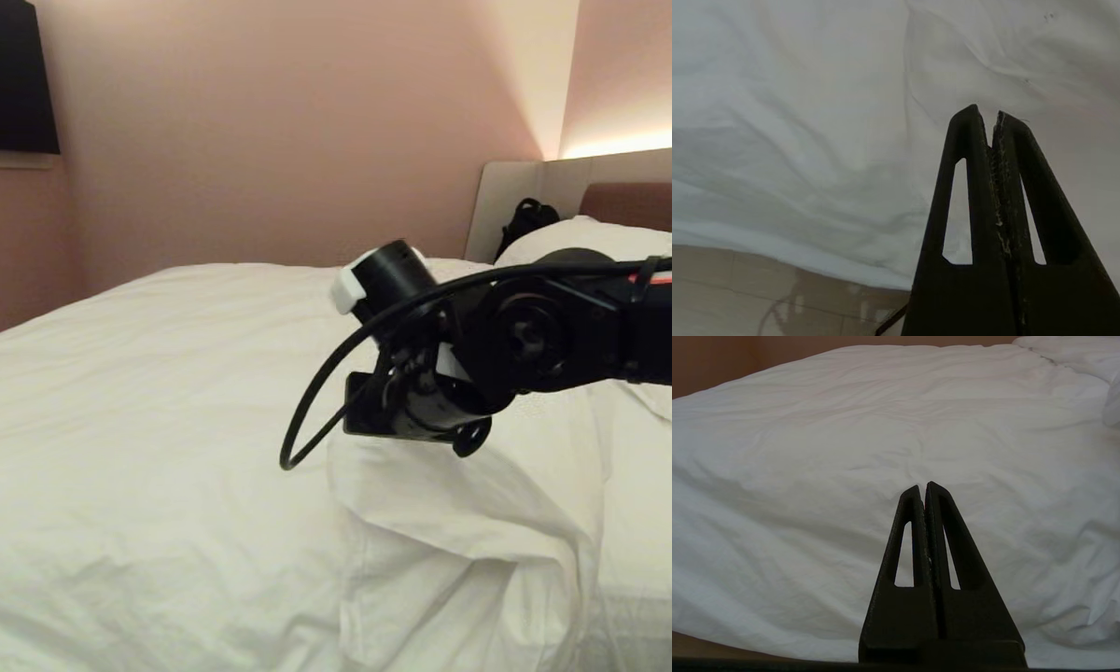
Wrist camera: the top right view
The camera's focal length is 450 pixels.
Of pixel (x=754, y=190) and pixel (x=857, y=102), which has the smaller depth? pixel (x=857, y=102)
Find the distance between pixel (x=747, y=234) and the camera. approximately 512 mm
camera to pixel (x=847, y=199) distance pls approximately 366 mm
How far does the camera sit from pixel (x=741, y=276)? approximately 1110 mm
